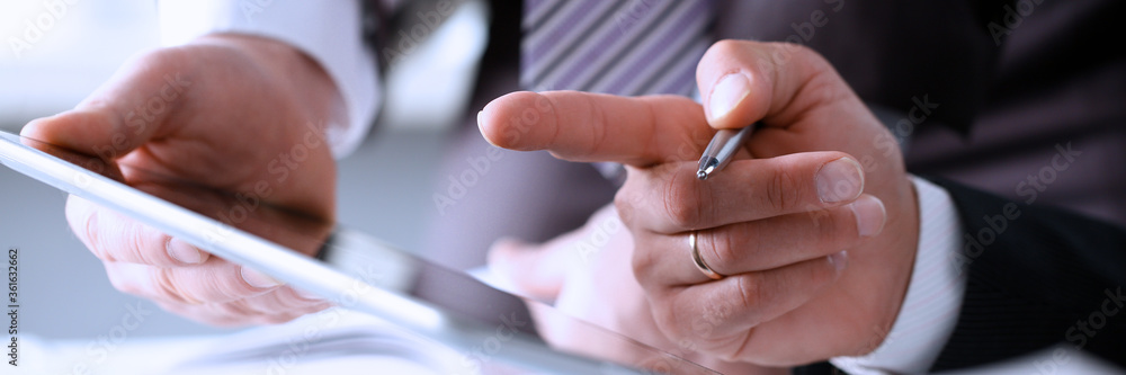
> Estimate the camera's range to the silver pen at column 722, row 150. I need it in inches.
9.2
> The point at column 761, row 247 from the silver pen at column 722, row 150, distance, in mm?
42
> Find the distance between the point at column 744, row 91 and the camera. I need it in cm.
24.6
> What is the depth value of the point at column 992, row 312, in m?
0.331
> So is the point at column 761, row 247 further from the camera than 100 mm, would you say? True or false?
true
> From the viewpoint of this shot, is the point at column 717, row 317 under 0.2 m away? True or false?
false
